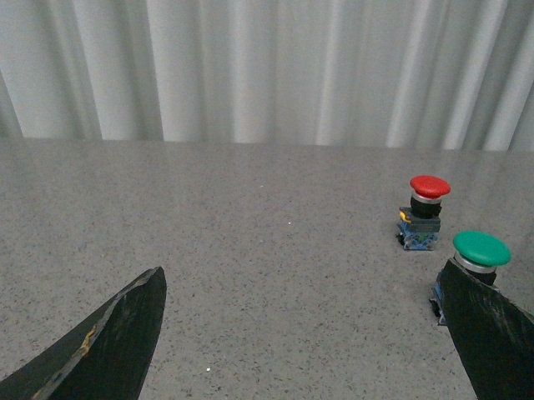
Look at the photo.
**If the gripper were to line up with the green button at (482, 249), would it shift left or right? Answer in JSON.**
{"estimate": "right"}

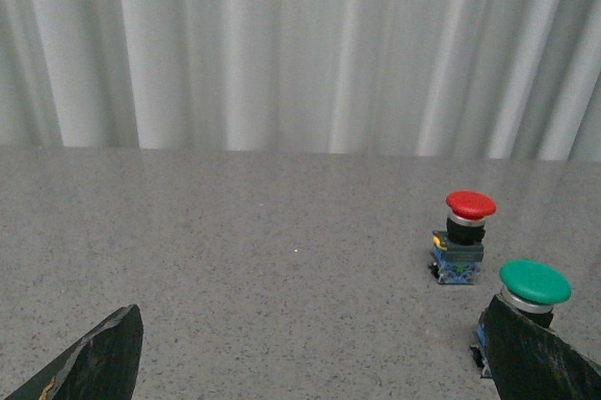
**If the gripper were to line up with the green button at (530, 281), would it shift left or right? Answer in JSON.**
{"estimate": "right"}

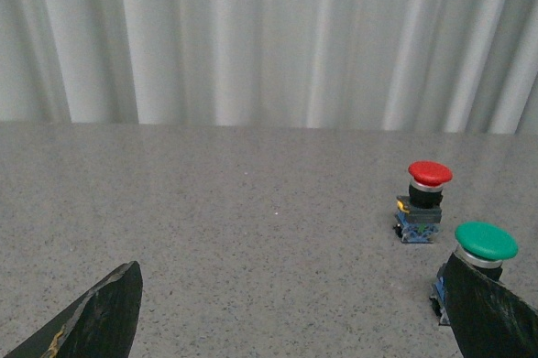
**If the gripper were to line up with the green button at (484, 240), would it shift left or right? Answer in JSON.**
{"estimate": "right"}

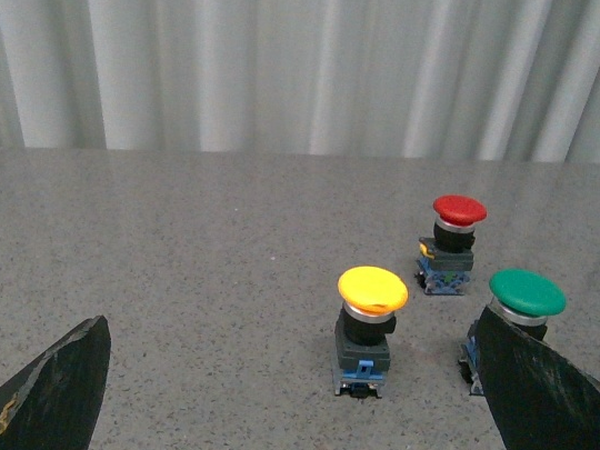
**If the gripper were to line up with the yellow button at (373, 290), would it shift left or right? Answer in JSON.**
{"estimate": "right"}

